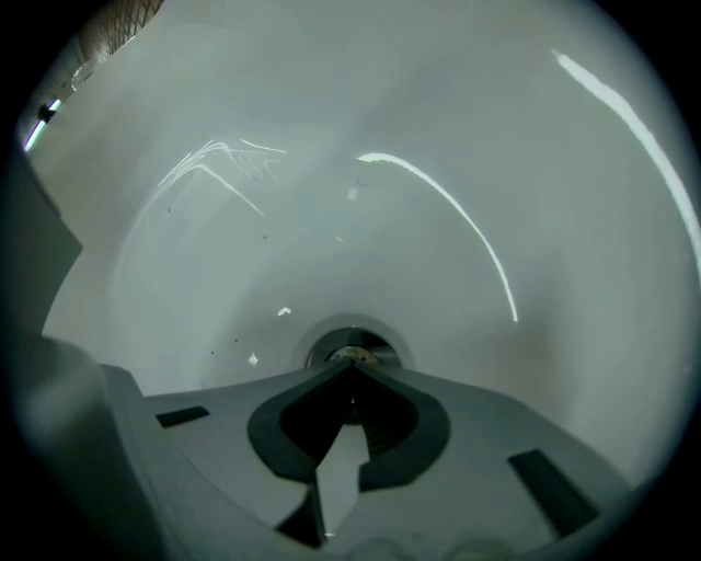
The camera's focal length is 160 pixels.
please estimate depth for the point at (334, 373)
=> 0.088 metres
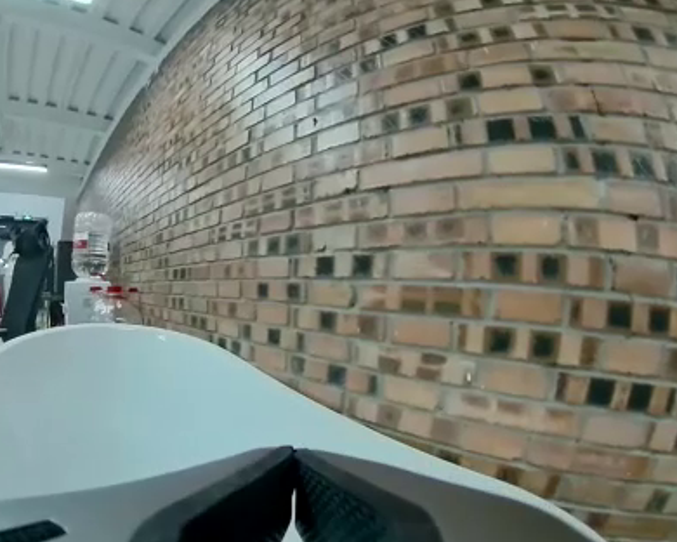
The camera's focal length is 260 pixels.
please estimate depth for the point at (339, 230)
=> 0.592 metres
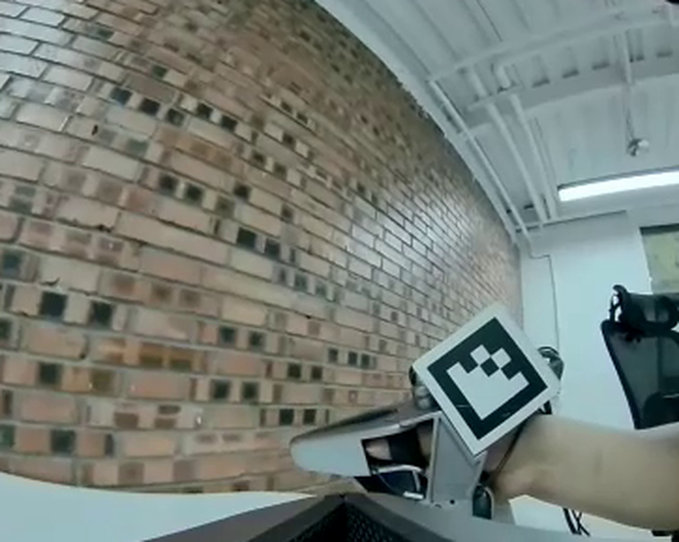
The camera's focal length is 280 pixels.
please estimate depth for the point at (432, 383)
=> 0.144 metres
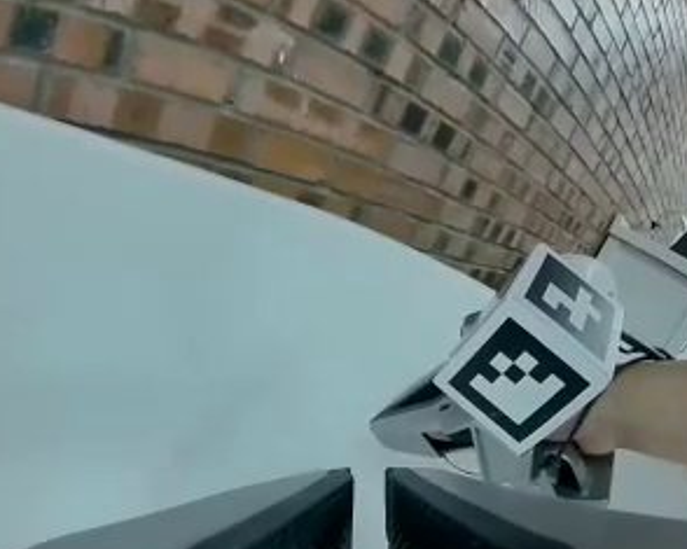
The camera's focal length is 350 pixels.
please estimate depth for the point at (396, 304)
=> 0.520 metres
